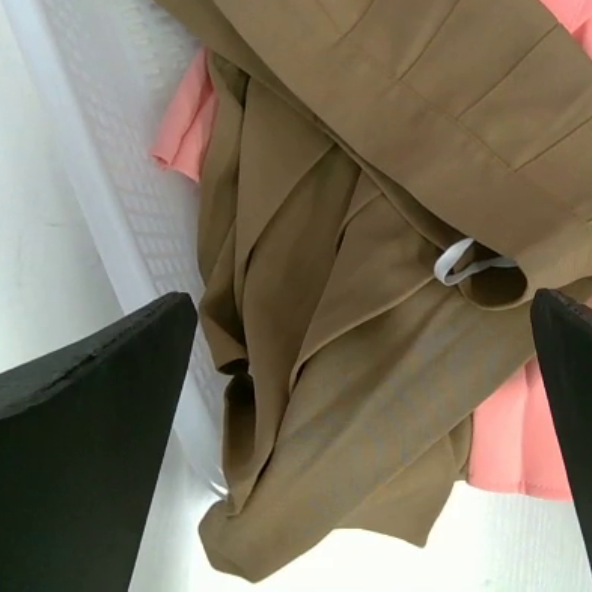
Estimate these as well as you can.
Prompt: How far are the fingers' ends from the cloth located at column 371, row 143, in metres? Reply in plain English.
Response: I estimate 0.144 m.

